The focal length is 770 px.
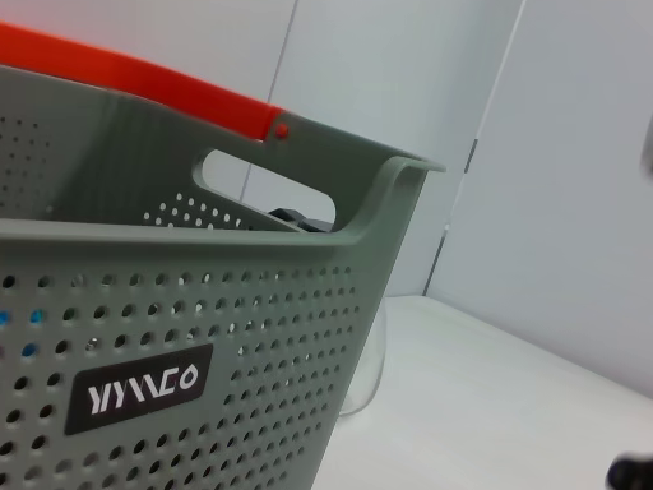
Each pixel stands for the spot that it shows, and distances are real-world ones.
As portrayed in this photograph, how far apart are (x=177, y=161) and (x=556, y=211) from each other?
54.6 cm

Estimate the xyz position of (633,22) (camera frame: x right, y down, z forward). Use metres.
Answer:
(0.339, -0.247, 0.865)

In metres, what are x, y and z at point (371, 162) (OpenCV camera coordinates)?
(0.025, -0.045, 0.423)

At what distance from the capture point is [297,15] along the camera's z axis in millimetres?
637

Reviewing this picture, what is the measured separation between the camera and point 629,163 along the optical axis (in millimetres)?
869

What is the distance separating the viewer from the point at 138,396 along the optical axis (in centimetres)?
25.9

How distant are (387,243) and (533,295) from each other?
1.980ft

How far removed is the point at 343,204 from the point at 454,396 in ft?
0.95

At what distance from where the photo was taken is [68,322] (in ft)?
0.74

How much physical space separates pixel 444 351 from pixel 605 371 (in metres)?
0.22

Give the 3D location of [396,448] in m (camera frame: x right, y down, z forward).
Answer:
(0.047, 0.137, 0.529)

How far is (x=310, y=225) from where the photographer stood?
53.8 centimetres

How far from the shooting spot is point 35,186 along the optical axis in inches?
19.23

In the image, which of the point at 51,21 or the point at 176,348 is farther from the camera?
the point at 51,21

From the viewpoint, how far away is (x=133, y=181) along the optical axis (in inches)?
20.25

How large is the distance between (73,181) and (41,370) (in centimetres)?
30.2

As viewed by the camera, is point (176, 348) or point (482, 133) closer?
point (176, 348)

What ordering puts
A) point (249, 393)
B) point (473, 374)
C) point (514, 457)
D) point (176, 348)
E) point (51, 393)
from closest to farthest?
point (51, 393) < point (176, 348) < point (249, 393) < point (514, 457) < point (473, 374)

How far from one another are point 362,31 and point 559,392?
39.4 cm

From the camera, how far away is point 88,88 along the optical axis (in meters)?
0.49

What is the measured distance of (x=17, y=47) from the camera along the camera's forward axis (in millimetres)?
455

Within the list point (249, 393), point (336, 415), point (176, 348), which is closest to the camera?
point (176, 348)

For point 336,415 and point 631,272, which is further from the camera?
point 631,272
